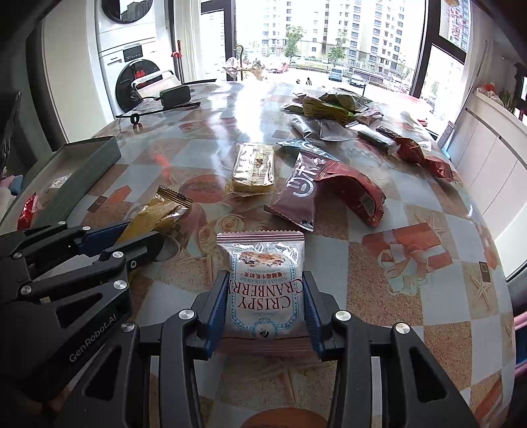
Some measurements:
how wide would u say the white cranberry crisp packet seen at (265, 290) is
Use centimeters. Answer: approx. 3.8 cm
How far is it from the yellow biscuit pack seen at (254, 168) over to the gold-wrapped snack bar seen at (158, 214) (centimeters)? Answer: approx. 8.7 cm
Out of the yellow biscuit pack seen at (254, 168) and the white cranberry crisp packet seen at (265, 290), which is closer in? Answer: the white cranberry crisp packet
